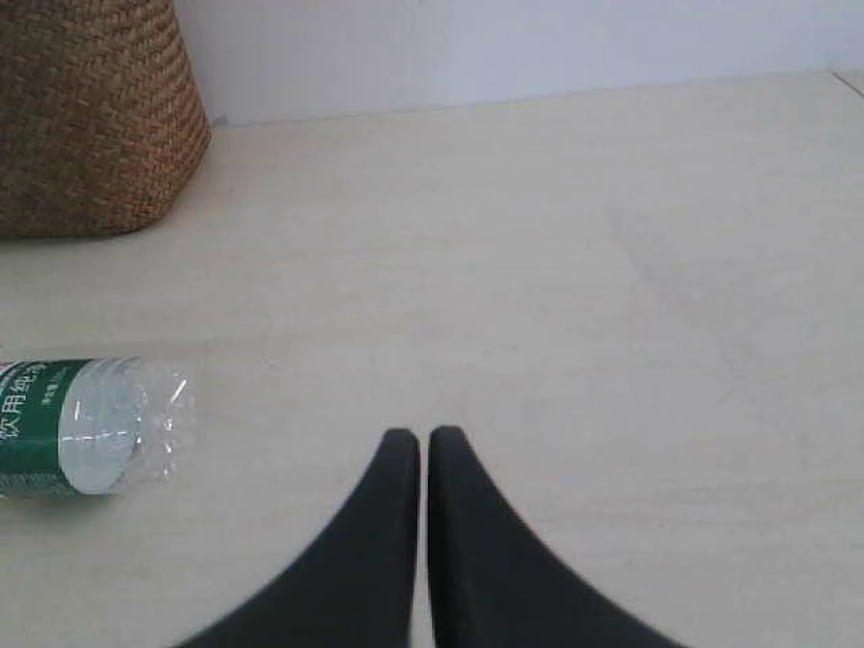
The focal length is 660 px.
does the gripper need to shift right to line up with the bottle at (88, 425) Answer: No.
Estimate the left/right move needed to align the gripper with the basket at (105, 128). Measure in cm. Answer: Around 20.6 centimeters to the left.
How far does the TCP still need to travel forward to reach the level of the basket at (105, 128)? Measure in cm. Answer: 34.8 centimeters or so.
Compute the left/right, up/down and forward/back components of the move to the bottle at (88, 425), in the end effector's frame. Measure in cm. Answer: It's 13.8 centimeters to the left, 7.5 centimeters down and 14.0 centimeters forward.
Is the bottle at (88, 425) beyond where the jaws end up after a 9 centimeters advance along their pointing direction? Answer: Yes.
